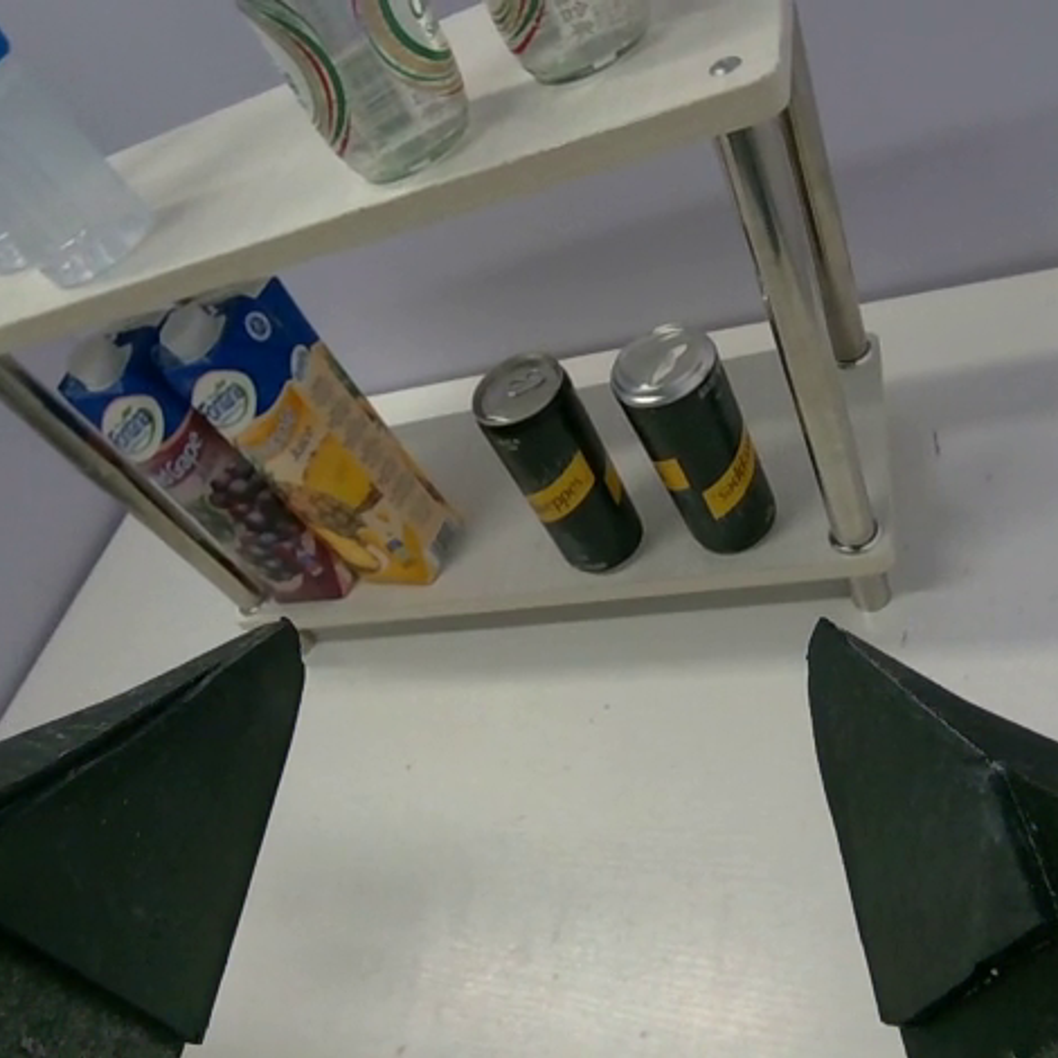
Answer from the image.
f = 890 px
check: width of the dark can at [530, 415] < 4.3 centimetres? no
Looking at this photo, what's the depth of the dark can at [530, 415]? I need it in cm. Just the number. 46.9
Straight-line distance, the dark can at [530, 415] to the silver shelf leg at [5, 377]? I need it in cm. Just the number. 32.1
